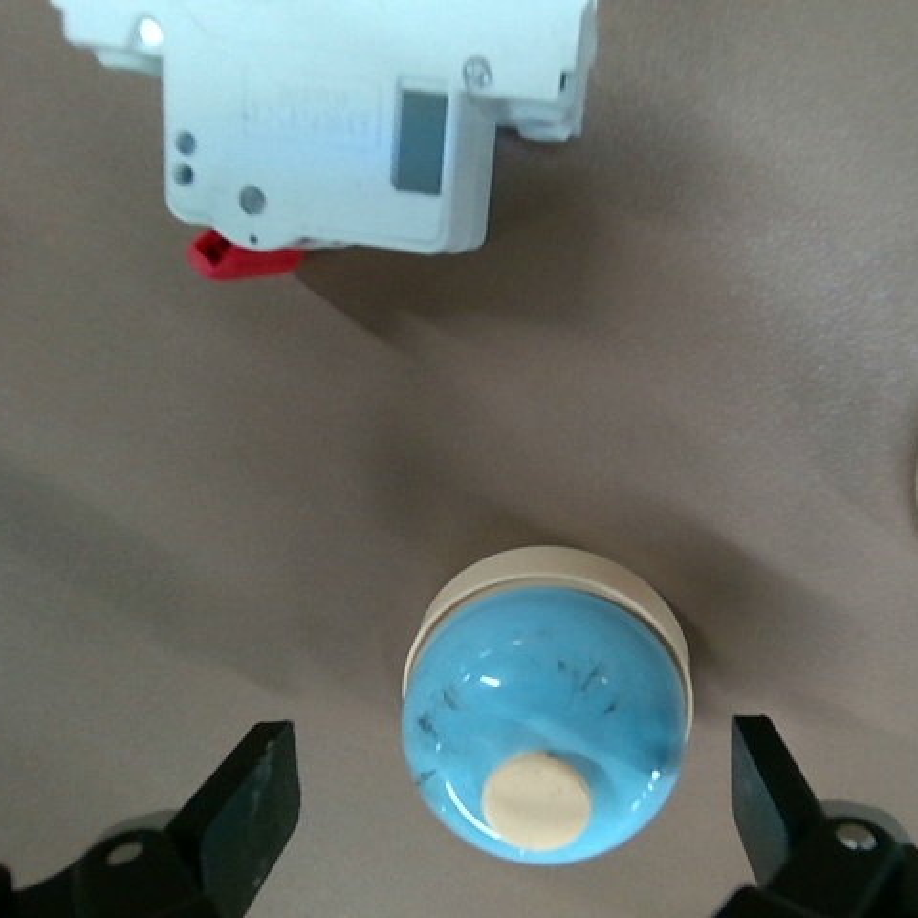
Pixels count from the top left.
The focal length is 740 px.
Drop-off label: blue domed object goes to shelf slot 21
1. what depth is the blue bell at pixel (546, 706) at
Roughly 13.3 centimetres.
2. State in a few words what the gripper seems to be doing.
reaching for the blue domed object
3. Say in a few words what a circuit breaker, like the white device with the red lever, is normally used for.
cutting off electrical current
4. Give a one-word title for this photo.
Reaching
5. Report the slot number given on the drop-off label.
slot 21
